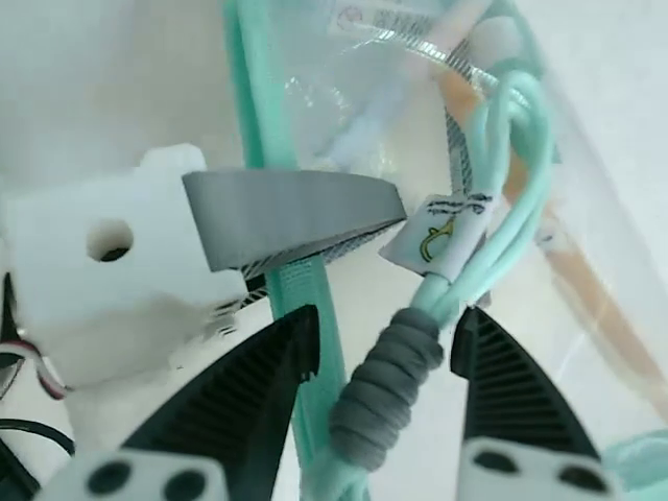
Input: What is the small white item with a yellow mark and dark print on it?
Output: It is a fabric tag or label.
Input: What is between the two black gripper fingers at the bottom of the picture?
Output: It is a cord bundle with a grey coiled wrap around it.
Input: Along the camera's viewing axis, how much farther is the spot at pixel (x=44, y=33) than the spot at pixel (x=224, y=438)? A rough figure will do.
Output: Approximately 14 cm
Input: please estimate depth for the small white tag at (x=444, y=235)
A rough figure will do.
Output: Approximately 15 cm
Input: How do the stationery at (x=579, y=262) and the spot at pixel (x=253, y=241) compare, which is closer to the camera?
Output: The spot at pixel (x=253, y=241)
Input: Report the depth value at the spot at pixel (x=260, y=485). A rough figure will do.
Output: Approximately 9 cm
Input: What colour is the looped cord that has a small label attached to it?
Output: The looped cord is mint green.
